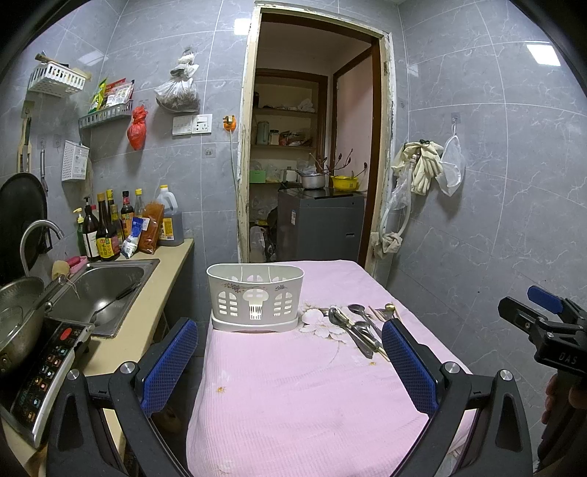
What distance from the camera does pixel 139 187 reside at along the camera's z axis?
806 mm

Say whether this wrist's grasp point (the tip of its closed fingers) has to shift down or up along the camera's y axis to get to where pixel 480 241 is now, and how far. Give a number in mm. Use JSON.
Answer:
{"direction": "up", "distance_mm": 92}

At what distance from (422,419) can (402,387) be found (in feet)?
0.25

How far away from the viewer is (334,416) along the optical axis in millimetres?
271

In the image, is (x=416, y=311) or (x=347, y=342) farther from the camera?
(x=416, y=311)

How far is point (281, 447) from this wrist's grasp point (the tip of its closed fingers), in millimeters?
239

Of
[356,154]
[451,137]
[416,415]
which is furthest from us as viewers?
[356,154]

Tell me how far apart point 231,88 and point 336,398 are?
1.08 metres

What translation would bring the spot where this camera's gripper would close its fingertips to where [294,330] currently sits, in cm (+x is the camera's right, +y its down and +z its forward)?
(0.9, 12.7, 34.1)

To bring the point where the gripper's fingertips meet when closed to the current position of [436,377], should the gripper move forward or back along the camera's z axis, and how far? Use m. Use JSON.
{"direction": "back", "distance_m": 0.071}

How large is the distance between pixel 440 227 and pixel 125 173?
1.44m

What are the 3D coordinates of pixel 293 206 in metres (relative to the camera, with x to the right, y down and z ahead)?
(0.022, -0.336, 1.499)

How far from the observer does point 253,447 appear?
21.8cm

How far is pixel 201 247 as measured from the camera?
0.98 m

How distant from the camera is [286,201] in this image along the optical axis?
1.62 metres

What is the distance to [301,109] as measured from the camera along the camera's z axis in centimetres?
193.2

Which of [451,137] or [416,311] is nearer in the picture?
[451,137]

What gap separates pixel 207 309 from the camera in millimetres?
1107

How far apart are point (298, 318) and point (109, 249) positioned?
2.456ft

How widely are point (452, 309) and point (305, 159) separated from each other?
1995 millimetres

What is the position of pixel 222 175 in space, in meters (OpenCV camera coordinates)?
(-0.288, -0.343, 0.890)

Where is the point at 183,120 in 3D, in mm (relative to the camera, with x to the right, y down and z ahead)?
(-445, -565, 742)

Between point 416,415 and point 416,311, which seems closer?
point 416,415

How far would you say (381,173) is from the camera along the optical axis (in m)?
1.07

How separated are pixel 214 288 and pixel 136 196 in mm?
736

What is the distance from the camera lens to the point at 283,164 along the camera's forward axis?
2.21m

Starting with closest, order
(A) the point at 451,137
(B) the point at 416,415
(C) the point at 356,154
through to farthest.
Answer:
(B) the point at 416,415 → (A) the point at 451,137 → (C) the point at 356,154
